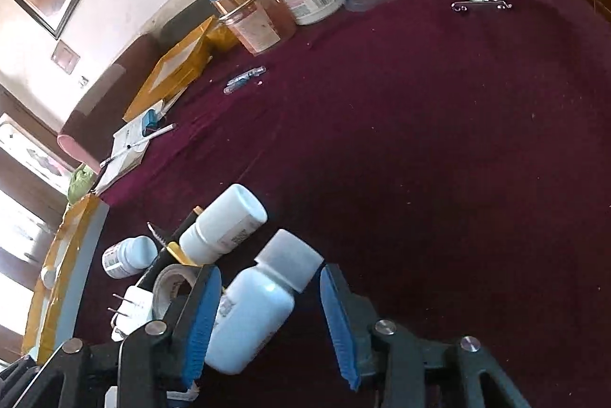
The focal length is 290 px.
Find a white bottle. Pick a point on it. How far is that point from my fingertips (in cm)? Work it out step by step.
Where the fingertips would meet: pixel (274, 275), depth ≈ 12.9 cm
White bottle: pixel (258, 302), depth ≈ 13.0 cm
Forward = object depth - fingertip depth = 13.0 - 12.9 = 0.1 cm
Right of the fingertips ≈ -0.7 cm
Down from the fingertips ≈ 1.4 cm
Total distance = √(forward² + right² + down²) = √(0.1² + (-0.7)² + 1.4²) = 1.6 cm
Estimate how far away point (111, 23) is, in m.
1.641
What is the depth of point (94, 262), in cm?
36.0
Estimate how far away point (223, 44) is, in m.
0.515
